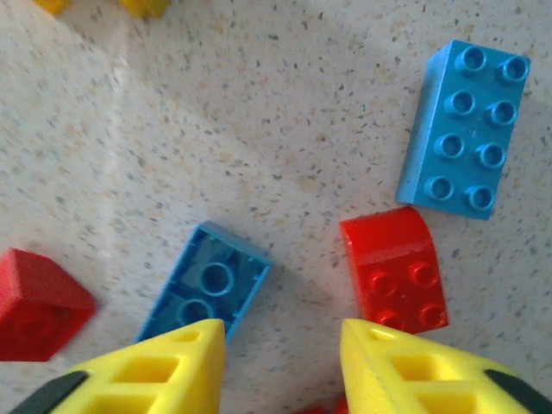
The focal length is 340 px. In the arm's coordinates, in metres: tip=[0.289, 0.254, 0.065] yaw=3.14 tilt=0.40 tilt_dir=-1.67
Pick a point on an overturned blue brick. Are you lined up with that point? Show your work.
Overturned blue brick: at (204, 289)
Where the gripper would land: (276, 282)
Offset right in the picture ≈ -0.027 m
Offset up in the picture ≈ 0.003 m
Picture right, in the arm's axes = (cos(yaw), sin(yaw)) = (cos(3.14), sin(3.14)) = (-1.000, 0.002)
Picture up, in the arm's axes = (-sin(yaw), cos(yaw)) = (-0.002, -1.000)
Move = offset right × picture right + offset up × picture up = -0.027 × (-1.000, 0.002) + 0.003 × (-0.002, -1.000) = (0.027, -0.003) m
New position = tip + move = (0.289, 0.254) + (0.027, -0.003) = (0.316, 0.251) m
Distance to move = √(0.027² + (-0.003)²) = 0.027 m
Lined up (within 0.02 m)? 0.027 ≥ 0.02, so no
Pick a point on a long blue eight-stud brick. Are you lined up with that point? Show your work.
Long blue eight-stud brick: at (466, 129)
Where the gripper would land: (276, 282)
Offset right in the picture ≈ 0.072 m
Offset up in the picture ≈ 0.062 m
Picture right, in the arm's axes = (cos(yaw), sin(yaw)) = (cos(3.14), sin(3.14)) = (-1.000, 0.002)
Picture up, in the arm's axes = (-sin(yaw), cos(yaw)) = (-0.002, -1.000)
Move = offset right × picture right + offset up × picture up = 0.072 × (-1.000, 0.002) + 0.062 × (-0.002, -1.000) = (-0.072, -0.062) m
New position = tip + move = (0.289, 0.254) + (-0.072, -0.062) = (0.217, 0.192) m
Distance to move = √((-0.072)² + (-0.062)²) = 0.095 m
Lined up (within 0.02 m)? 0.095 ≥ 0.02, so no
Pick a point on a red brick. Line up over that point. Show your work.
Red brick: at (395, 269)
Where the gripper would land: (276, 282)
Offset right in the picture ≈ 0.045 m
Offset up in the picture ≈ 0.009 m
Picture right, in the arm's axes = (cos(yaw), sin(yaw)) = (cos(3.14), sin(3.14)) = (-1.000, 0.002)
Picture up, in the arm's axes = (-sin(yaw), cos(yaw)) = (-0.002, -1.000)
Move = offset right × picture right + offset up × picture up = 0.045 × (-1.000, 0.002) + 0.009 × (-0.002, -1.000) = (-0.045, -0.009) m
New position = tip + move = (0.289, 0.254) + (-0.045, -0.009) = (0.244, 0.245) m
Distance to move = √((-0.045)² + (-0.009)²) = 0.046 m
Lined up already (within 0.02 m)? 0.046 ≥ 0.02, so no
